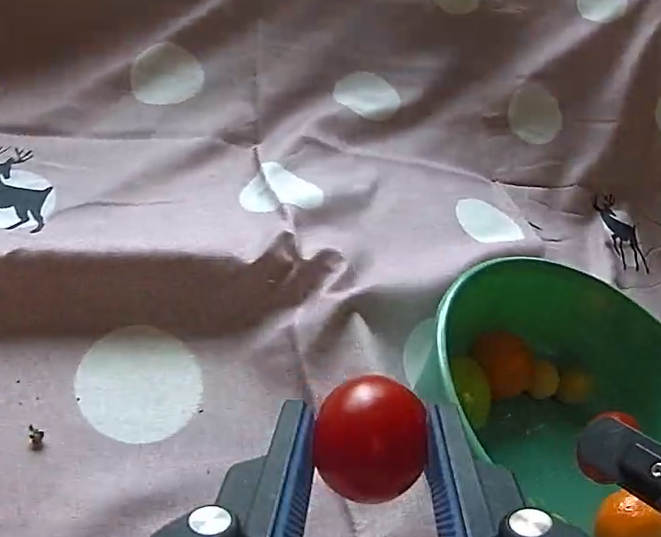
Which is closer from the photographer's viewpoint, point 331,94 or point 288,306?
point 288,306

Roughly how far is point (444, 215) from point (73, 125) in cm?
31.9

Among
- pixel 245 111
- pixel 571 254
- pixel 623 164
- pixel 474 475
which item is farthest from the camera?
pixel 623 164

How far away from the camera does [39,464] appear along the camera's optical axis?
0.212m

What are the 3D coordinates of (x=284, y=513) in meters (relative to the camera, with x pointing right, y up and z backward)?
(-0.008, -0.040, -0.082)

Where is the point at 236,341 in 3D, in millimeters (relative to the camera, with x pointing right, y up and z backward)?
(-53, -40, -298)

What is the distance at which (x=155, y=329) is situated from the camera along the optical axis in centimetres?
28.8

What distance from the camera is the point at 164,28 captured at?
1.498 feet

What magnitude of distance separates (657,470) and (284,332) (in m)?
0.201

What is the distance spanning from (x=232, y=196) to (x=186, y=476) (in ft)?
0.692

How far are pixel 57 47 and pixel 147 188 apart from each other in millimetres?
207

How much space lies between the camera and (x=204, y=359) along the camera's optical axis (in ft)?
0.937

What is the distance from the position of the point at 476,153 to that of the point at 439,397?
14.92 inches

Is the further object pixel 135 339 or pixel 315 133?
pixel 315 133

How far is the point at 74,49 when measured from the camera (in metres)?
0.433

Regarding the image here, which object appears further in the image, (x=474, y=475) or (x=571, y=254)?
(x=571, y=254)

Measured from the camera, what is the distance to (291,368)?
28.1 centimetres

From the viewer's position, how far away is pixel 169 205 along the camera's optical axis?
362mm

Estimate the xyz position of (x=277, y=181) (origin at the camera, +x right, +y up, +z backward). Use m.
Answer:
(-0.038, 0.063, -0.388)

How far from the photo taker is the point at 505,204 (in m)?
0.505

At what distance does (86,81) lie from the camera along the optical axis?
16.29 inches

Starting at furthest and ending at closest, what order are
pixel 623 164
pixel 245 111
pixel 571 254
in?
1. pixel 623 164
2. pixel 571 254
3. pixel 245 111

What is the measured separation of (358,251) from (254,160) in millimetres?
125
